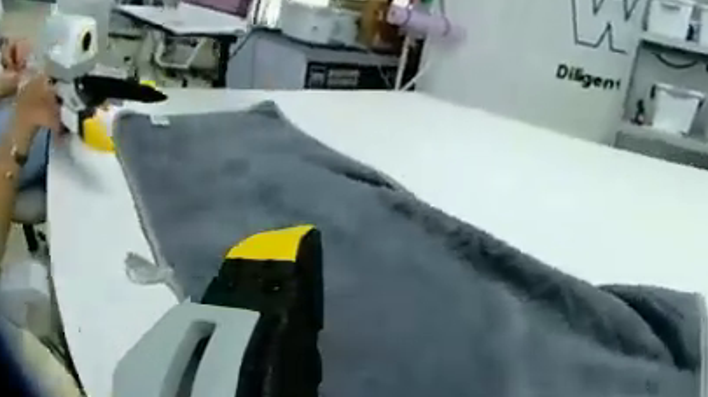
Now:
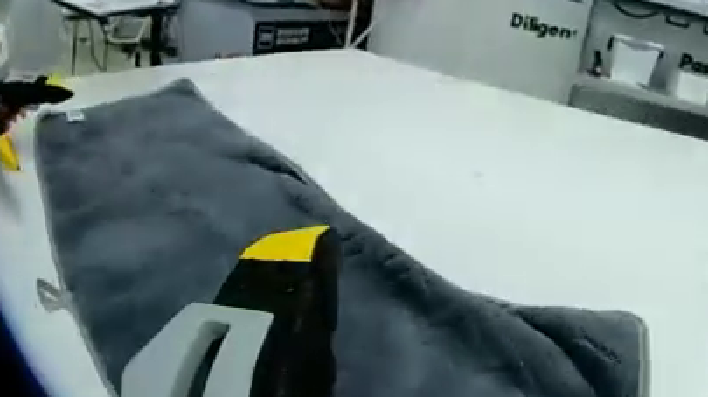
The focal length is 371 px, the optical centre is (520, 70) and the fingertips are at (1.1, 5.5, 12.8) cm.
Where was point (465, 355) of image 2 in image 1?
[561, 322]
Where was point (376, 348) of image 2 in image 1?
[486, 319]
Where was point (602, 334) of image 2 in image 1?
[670, 299]
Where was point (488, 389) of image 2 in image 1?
[580, 347]
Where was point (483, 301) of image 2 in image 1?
[575, 281]
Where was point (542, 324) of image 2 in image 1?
[624, 295]
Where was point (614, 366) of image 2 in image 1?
[680, 323]
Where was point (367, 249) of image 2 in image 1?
[474, 242]
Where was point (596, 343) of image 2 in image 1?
[667, 305]
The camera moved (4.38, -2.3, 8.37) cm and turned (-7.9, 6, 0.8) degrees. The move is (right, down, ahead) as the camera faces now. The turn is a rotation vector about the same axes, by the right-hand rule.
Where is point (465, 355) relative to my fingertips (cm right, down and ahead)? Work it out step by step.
Match in image 1: (561, 322)
Lens distortion: too large to triangulate
Depth by eye ≈ 18.5 cm
Right of the camera ≈ -3.5 cm
Down from the camera ≈ 18.4 cm
Offset = (right, down, depth) − fingertips = (-3.5, 18.4, 18.5) − (1.1, 5.5, 12.8) = (-4.6, 12.9, 5.7) cm
Between the fingers? no
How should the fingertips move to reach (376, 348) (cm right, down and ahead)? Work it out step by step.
Match in image 1: (486, 319)
Lens distortion: too large to triangulate
Depth by eye ≈ 17.1 cm
Right of the camera ≈ -9.0 cm
Down from the camera ≈ 17.5 cm
Offset = (right, down, depth) − fingertips = (-9.0, 17.5, 17.1) − (1.1, 5.5, 12.8) = (-10.1, 12.0, 4.3) cm
Between the fingers? no
